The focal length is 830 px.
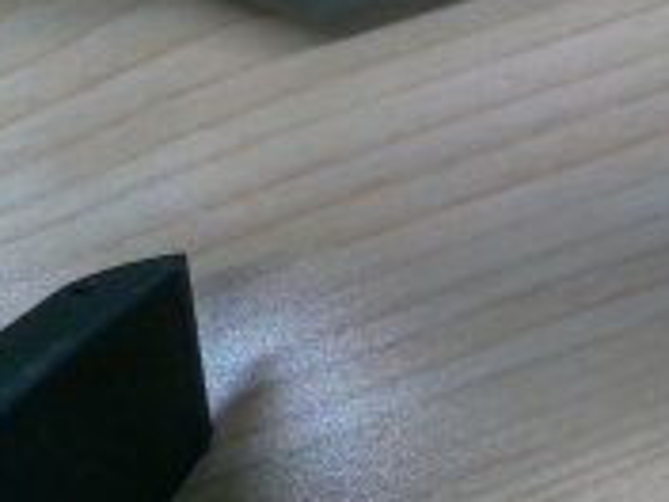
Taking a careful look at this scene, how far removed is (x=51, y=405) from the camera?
7.5 centimetres

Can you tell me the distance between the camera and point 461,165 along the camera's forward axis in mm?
137

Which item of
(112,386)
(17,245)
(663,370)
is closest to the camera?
(112,386)

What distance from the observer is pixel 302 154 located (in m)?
0.144

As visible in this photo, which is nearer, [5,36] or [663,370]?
[663,370]

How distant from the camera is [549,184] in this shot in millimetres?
132

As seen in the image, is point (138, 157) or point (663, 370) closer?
point (663, 370)

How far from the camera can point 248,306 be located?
132mm

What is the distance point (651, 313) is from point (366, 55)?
0.069m

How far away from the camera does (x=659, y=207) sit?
0.127m

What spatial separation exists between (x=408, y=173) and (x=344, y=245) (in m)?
0.017

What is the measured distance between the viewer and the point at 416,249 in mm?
132

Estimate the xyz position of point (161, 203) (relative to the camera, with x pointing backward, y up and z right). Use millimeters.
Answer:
(-144, 8, -27)

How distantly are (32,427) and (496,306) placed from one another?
0.071 metres

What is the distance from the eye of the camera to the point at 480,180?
0.135m

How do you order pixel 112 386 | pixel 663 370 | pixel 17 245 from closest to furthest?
1. pixel 112 386
2. pixel 663 370
3. pixel 17 245

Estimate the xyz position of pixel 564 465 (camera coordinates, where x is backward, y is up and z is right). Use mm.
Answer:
(-112, -30, 32)

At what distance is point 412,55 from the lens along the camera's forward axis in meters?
0.150

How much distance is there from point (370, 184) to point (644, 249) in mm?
46

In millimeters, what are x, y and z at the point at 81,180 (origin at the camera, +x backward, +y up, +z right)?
(-149, 12, -41)

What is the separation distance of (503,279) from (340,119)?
4.2cm

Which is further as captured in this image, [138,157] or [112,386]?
[138,157]
